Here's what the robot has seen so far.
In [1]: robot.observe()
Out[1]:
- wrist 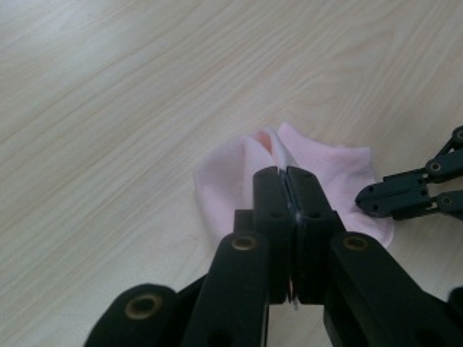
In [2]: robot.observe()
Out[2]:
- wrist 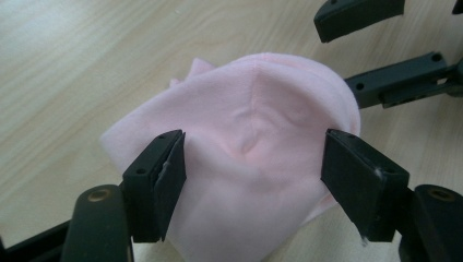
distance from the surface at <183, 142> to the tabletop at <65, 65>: 9.8 centimeters.
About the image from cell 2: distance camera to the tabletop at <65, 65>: 13.5 centimeters.
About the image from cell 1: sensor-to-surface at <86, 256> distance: 18.5 centimeters.
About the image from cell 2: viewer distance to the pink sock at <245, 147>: 9.4 centimeters.
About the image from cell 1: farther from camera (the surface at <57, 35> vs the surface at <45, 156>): The surface at <57, 35>.
